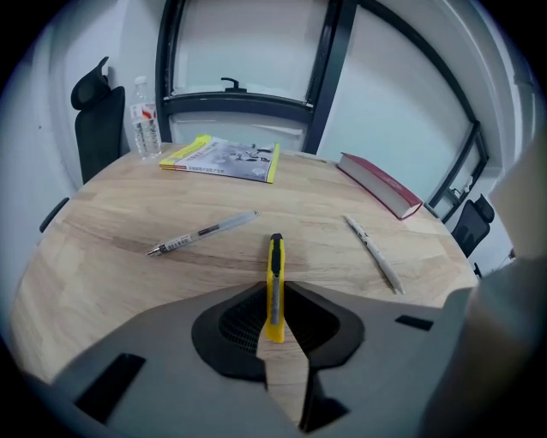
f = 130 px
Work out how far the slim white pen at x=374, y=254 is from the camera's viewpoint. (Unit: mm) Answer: Roughly 155 mm.
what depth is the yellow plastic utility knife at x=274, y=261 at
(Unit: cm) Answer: Estimated at 12.5 cm.
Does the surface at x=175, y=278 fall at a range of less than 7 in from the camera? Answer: Yes.
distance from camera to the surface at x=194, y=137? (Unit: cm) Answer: The surface at x=194, y=137 sits about 69.4 cm away.
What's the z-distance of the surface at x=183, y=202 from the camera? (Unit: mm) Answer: The surface at x=183, y=202 sits about 172 mm away.
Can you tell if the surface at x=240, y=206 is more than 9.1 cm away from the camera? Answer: Yes.
